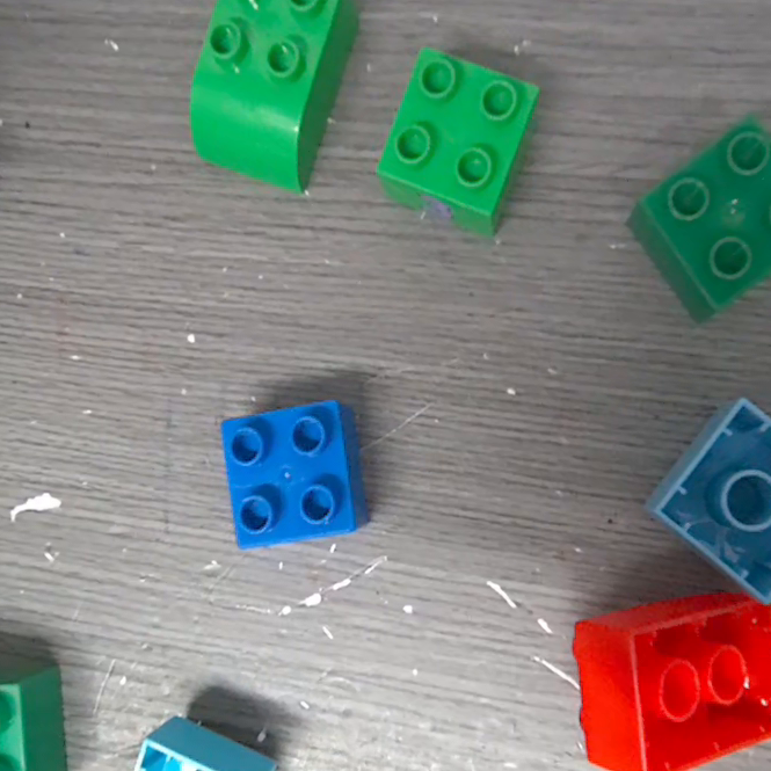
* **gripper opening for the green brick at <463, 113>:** 3.1 cm
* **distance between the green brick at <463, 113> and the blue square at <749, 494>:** 10.9 cm
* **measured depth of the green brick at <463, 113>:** 19.0 cm
